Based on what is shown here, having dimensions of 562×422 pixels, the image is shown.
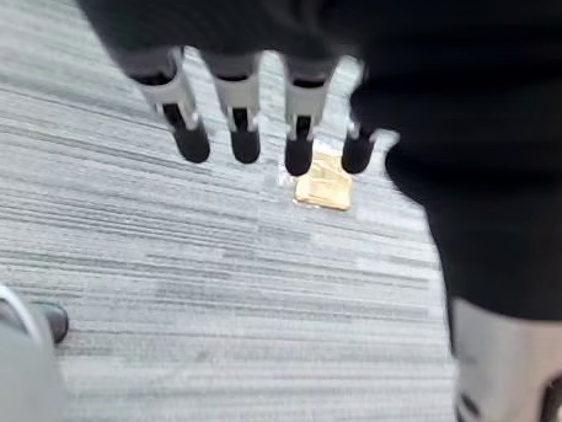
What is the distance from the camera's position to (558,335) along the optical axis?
60 mm

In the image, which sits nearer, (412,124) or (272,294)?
(412,124)

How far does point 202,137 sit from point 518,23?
0.449 feet

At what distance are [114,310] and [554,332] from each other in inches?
22.59

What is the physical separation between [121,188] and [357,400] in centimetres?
53.4

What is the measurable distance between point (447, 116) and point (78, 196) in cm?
59.8

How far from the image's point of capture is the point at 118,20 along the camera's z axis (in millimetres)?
74

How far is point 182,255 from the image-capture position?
0.588m

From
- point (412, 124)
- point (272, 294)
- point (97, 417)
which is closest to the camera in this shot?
point (412, 124)

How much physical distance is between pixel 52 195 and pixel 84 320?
0.185 metres

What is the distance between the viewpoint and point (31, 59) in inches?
22.46

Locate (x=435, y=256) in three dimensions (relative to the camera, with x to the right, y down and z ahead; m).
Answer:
(0.321, 0.095, 0.752)

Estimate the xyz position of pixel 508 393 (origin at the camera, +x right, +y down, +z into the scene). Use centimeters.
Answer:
(4.6, 3.7, 7.1)

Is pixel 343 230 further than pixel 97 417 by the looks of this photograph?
Yes

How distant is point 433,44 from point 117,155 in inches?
23.72

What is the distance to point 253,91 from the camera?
155 millimetres

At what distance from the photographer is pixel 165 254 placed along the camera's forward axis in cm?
58.0

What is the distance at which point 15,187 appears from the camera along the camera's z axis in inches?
20.95

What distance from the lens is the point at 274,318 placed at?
0.619 m

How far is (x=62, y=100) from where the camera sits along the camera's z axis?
574mm

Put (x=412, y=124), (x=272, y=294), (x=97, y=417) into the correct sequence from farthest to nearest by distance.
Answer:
(x=272, y=294), (x=97, y=417), (x=412, y=124)

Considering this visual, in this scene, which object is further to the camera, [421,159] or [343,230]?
[343,230]

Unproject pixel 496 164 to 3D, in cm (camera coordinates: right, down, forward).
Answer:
(2.8, -0.6, 4.8)
